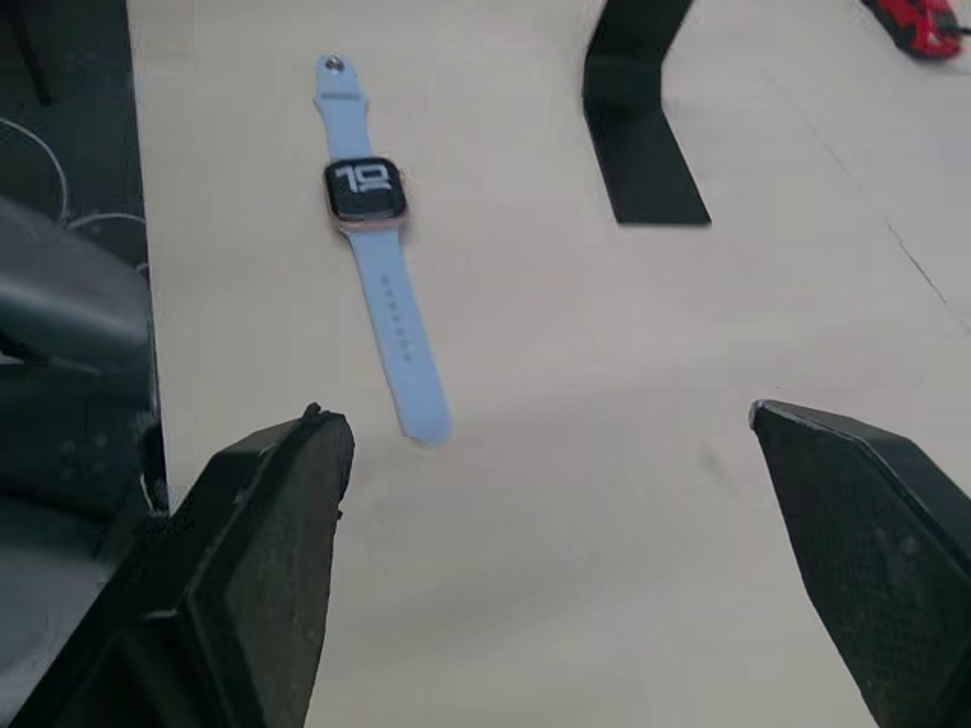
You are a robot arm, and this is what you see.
To grasp the strap at (410, 370), what opening width is needed?
Answer:
0.020 m.
Tell me the distance between the strap at (410, 370) and the watch at (361, 182).
Answer:
0.093 m.
From this vantage point, how far off is the watch?
Answer:
0.271 m.
